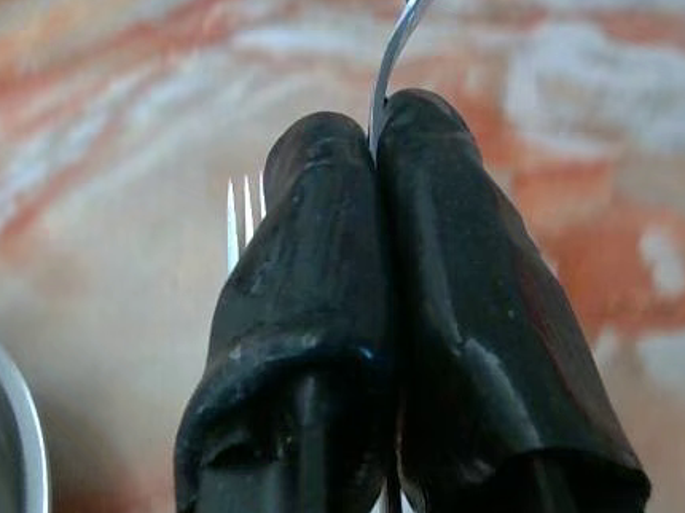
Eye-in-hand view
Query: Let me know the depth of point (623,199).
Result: ~18.6 centimeters.
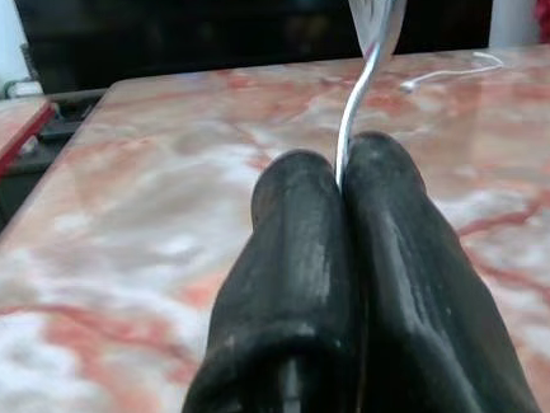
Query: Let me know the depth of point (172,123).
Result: ~62.8 centimeters.
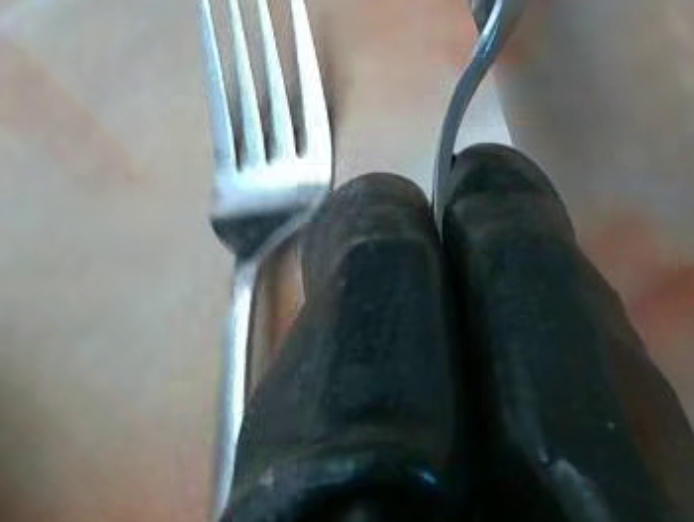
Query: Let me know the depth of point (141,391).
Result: ~14.5 centimeters.
